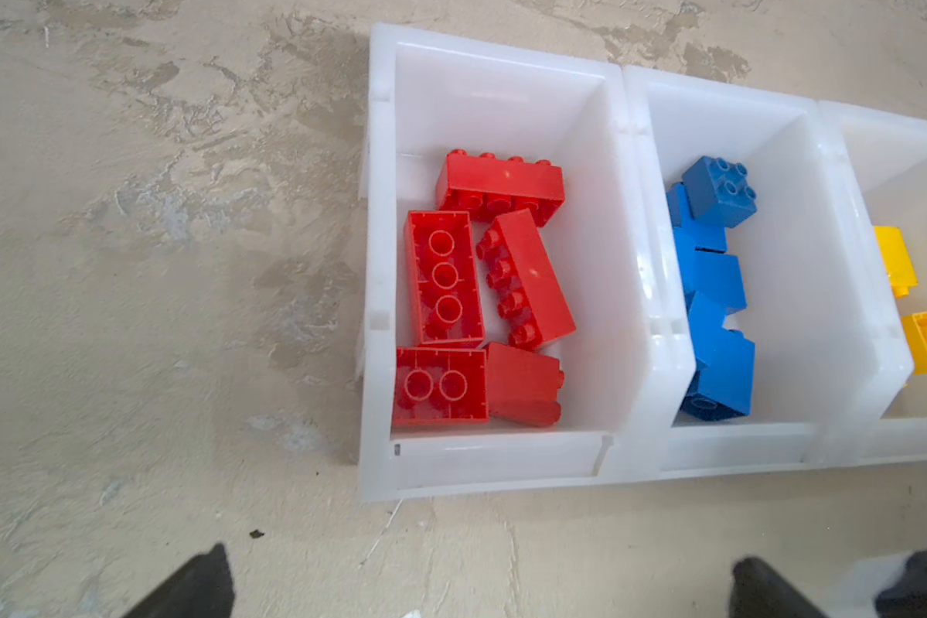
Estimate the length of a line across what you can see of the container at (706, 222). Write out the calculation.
Actual span ≈ 18.1 cm
Opposite edges: (704, 81), (710, 473)
Span in pixels = √((710 - 704)² + (473 - 81)²) = 392 px
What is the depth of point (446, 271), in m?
0.26
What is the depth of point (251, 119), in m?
0.28
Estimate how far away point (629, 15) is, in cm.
39.1
